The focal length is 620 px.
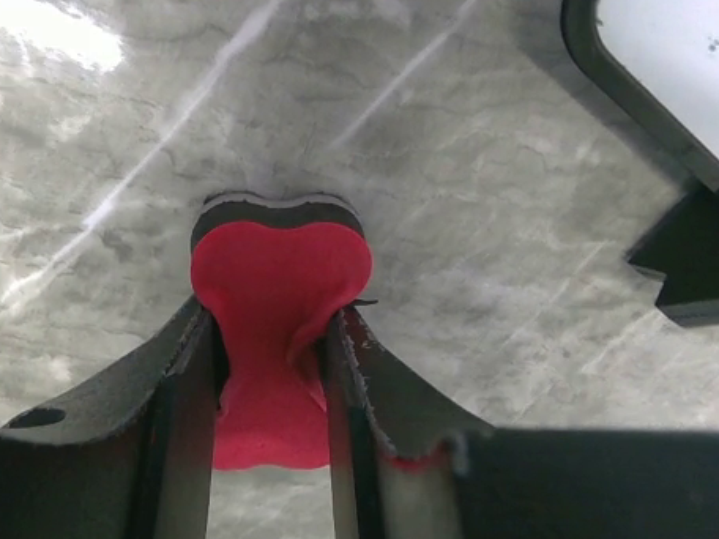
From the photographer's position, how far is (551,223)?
0.516 feet

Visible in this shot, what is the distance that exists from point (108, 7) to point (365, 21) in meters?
0.050

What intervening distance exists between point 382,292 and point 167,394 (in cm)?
8.2

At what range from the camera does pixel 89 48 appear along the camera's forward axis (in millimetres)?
113

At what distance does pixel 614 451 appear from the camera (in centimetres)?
3.5

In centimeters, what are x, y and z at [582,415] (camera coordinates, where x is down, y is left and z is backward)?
(4.5, -6.8, -20.0)

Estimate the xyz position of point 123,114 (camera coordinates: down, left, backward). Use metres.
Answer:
(-0.032, 0.049, -0.122)

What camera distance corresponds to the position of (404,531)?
53mm

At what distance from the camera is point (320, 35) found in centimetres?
12.1

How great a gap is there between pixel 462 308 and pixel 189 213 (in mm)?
76

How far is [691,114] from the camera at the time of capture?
116 mm

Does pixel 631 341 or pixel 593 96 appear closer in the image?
pixel 593 96

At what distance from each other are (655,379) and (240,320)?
135 millimetres

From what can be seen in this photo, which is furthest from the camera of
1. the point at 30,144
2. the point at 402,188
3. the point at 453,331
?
the point at 453,331

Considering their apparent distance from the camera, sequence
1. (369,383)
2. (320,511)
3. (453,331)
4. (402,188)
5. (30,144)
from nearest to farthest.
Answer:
1. (369,383)
2. (30,144)
3. (402,188)
4. (453,331)
5. (320,511)

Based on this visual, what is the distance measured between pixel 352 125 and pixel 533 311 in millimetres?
75

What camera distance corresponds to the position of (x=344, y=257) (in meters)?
0.127

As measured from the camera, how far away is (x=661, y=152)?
0.152 metres

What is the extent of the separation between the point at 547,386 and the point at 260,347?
3.84 inches

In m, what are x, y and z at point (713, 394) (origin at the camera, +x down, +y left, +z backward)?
(0.039, -0.111, -0.206)

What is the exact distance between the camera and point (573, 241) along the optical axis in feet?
0.532

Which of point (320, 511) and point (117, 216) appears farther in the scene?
point (320, 511)
